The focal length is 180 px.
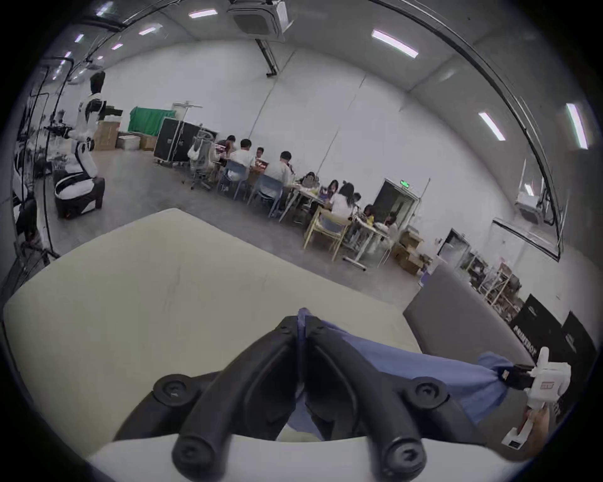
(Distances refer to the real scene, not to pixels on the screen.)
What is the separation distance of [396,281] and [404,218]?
3.353 meters

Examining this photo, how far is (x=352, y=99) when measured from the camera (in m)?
4.371

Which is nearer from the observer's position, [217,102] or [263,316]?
[263,316]

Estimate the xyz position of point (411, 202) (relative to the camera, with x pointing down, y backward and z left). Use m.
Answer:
(-1.414, -5.553, -3.965)

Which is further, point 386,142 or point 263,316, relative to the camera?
point 386,142

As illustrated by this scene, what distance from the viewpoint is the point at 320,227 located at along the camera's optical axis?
9.097 ft

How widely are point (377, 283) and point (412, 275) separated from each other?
2648 mm

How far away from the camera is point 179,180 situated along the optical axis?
10.394 feet

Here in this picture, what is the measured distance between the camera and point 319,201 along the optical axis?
3146 millimetres

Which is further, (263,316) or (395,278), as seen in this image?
(395,278)

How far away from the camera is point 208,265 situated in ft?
2.684

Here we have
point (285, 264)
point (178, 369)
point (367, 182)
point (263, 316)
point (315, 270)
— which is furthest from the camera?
point (367, 182)

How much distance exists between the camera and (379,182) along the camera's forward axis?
5.296 metres

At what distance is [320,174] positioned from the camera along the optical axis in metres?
5.345

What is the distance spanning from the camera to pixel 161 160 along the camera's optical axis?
3.683 m

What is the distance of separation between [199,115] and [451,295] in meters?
7.868

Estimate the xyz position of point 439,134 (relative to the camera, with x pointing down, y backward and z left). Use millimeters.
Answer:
(-3855, -4381, -4944)

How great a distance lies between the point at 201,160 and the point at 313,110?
12.721ft

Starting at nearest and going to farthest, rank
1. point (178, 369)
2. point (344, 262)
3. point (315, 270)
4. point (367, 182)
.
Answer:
point (178, 369)
point (315, 270)
point (344, 262)
point (367, 182)

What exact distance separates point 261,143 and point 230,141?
145.8 cm

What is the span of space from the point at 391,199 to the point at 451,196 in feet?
8.806

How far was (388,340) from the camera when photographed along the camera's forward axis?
2.844ft

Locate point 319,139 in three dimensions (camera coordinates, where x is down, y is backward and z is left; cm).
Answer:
(-318.6, -496.0, -54.7)
